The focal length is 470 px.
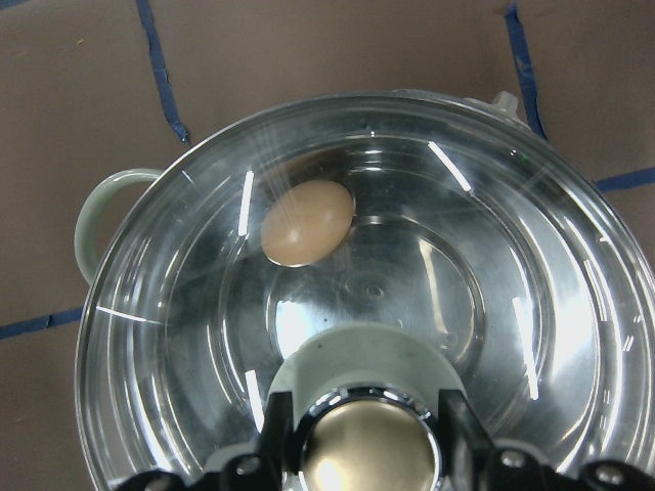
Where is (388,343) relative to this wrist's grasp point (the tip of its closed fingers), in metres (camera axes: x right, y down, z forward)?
(0.008, -0.026, 0.001)

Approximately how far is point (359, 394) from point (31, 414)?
0.353 metres

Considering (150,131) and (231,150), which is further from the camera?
(150,131)

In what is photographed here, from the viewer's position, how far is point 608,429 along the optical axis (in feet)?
0.668

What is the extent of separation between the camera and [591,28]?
0.991 feet

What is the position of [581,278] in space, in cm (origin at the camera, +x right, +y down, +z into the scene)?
(11.0, 1.6, 20.9)

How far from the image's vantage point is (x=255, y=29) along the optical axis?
0.326m

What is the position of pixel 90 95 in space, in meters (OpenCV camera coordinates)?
(-0.177, -0.107, 0.343)

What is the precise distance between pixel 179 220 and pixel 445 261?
0.153m

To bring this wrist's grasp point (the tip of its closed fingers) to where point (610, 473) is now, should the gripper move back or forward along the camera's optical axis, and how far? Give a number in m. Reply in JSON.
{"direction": "back", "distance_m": 0.058}

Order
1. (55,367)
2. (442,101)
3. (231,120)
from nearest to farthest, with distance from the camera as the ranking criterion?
(442,101) → (231,120) → (55,367)

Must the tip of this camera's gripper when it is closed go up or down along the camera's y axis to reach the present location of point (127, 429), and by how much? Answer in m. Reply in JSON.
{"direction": "down", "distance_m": 0.024}

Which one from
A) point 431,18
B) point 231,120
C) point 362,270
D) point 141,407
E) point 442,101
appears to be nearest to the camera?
point 442,101

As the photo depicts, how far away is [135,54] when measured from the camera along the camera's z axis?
33.7 cm

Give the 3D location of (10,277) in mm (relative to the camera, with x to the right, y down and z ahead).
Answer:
(-249, 27, 364)

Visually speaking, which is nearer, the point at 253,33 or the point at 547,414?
the point at 547,414

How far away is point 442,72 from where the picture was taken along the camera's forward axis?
1.032 ft

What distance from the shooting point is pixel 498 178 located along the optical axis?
0.211 m

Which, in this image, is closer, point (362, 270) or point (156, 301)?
point (156, 301)

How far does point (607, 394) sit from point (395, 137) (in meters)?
0.145

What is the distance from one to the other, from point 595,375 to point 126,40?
1.171 feet

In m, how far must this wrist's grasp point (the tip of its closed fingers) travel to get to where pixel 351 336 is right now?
0.028

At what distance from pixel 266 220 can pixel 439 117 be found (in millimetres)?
108

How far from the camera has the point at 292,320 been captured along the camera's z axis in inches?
11.73

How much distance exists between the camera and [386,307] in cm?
29.2

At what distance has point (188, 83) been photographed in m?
0.335

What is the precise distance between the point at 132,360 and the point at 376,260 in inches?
5.68
